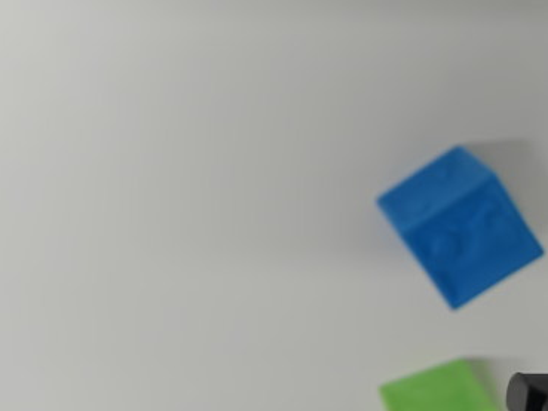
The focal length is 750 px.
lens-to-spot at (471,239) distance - 38.6 cm.
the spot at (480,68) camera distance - 41.1 cm.
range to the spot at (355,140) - 41.7 cm.
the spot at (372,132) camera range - 41.6 cm.
